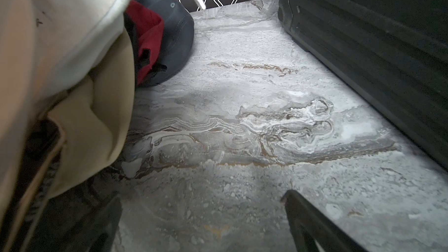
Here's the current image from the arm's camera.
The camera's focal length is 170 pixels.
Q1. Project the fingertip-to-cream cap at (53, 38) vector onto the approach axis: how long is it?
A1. Roughly 3.1 centimetres.

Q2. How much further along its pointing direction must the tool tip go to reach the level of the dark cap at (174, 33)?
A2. Roughly 21.3 centimetres.

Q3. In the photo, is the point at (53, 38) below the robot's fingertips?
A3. No.

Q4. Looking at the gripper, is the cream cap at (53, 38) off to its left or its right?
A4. Left.

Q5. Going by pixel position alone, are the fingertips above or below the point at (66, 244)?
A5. Above.

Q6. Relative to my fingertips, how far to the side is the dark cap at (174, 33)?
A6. Left 5.1 centimetres.

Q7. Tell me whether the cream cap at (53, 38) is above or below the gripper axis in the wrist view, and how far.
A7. Up 7.9 centimetres.

